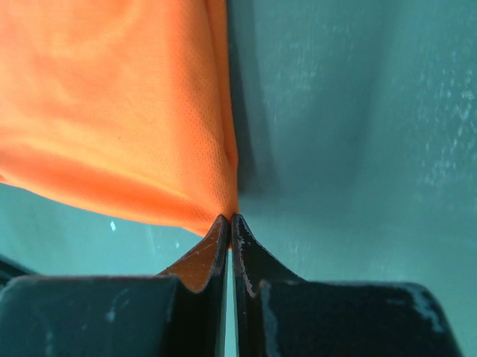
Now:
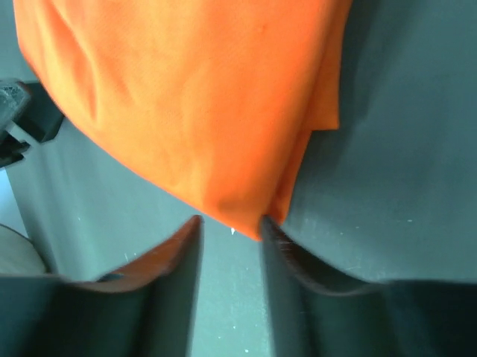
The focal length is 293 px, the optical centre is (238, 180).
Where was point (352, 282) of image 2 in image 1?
on the gripper
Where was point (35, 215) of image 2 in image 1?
out of view
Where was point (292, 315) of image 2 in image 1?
on the gripper
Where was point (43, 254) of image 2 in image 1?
out of view
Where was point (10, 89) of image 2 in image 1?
out of view
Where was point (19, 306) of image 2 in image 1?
on the gripper
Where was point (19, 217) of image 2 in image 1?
out of view
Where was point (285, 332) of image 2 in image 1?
on the gripper
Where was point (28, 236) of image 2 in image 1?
out of view
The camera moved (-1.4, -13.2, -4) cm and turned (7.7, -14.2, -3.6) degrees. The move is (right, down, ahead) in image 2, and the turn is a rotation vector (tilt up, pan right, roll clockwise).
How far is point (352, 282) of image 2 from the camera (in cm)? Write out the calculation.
In image 1: it moves with the camera, so can't triangulate
Depth by eye: about 6.8 cm
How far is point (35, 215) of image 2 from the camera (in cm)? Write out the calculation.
In image 1: out of view, so can't triangulate
Depth by eye: about 52.9 cm
